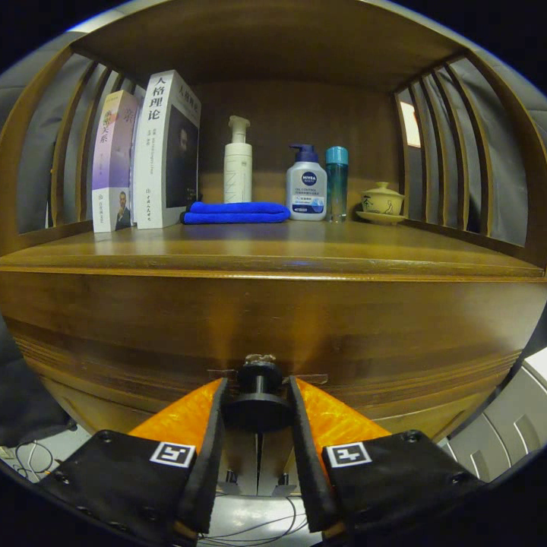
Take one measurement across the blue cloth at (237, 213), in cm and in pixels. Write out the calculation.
Real span ≈ 13.0 cm
Edges: (185, 213), (289, 213)
Apparent span = 289 - 185 = 104 px
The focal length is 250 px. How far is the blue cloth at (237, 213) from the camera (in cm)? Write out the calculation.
Distance from the camera = focal length · real span / apparent span = 250 · 13.0 / 104 = 31.2 cm
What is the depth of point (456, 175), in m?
0.247
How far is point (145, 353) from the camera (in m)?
0.147
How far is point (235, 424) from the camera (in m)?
0.112
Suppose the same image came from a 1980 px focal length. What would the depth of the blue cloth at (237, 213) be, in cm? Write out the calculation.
Distance from the camera = focal length · real span / apparent span = 1980 · 13.0 / 104 = 247.5 cm
